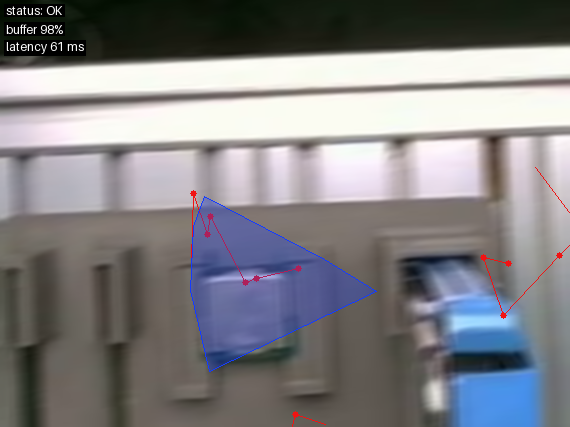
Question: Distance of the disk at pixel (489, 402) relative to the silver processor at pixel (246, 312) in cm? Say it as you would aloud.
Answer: Sixteen centimetres.

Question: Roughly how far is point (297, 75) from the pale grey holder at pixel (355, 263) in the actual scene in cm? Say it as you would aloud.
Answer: Eight centimetres.

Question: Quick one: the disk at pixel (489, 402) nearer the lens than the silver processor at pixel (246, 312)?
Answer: Yes.

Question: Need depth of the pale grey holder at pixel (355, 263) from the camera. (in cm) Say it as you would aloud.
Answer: Thirty-five centimetres.

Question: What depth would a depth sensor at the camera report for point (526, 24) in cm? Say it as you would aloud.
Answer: One hundred fourteen centimetres.

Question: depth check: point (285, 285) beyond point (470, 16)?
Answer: No.

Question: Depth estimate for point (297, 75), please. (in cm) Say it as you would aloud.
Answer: Thirty-six centimetres.

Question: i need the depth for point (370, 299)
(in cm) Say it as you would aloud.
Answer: Thirty-five centimetres.

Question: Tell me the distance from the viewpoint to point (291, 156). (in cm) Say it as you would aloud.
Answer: Thirty-six centimetres.

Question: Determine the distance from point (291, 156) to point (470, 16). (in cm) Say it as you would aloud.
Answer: Eighty-seven centimetres.

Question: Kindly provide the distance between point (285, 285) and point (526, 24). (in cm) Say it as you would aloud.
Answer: Ninety-one centimetres.

